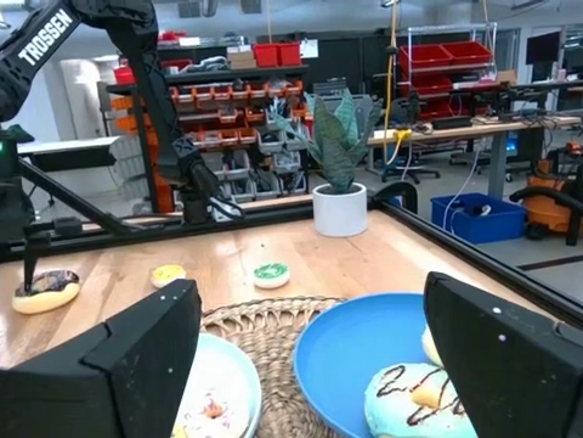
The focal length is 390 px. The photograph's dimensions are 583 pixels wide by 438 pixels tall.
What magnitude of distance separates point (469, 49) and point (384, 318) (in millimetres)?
3909

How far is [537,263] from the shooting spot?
7.645ft

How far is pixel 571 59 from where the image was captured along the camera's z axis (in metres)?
4.210

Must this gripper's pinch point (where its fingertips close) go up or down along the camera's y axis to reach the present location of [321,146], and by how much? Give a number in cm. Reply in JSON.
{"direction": "up", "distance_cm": 13.5}

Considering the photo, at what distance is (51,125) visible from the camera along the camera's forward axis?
4.076 meters

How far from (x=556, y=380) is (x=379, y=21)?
16.151 ft

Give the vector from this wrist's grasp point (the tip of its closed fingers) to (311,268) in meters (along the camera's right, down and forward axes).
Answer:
(0.021, 0.050, 0.449)

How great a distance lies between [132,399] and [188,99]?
2232mm

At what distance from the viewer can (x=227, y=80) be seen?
85.36 inches

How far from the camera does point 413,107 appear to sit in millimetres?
2676

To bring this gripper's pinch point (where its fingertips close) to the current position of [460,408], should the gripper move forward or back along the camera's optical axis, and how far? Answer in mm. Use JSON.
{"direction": "forward", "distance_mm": 141}

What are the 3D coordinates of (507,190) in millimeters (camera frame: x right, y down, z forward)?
(1738, -231, 3231)

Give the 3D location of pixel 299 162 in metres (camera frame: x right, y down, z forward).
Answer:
(0.044, -0.338, 2.367)

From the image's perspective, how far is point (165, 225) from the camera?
2.460 ft

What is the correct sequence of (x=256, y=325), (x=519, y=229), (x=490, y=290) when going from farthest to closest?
(x=519, y=229) > (x=490, y=290) > (x=256, y=325)

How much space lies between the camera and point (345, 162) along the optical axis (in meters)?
0.643

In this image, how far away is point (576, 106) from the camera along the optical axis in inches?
178.22

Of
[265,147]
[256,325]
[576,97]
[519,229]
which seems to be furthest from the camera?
[576,97]

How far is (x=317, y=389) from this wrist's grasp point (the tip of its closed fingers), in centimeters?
22.5

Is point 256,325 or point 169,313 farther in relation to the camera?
point 256,325

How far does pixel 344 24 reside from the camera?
4318 mm

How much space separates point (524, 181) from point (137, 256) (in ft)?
11.511

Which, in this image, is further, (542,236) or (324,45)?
(324,45)

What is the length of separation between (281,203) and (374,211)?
0.193 meters

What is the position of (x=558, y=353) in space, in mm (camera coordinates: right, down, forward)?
(43, 22, 64)

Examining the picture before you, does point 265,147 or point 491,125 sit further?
point 491,125

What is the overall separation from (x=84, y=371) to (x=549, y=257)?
284.1 centimetres
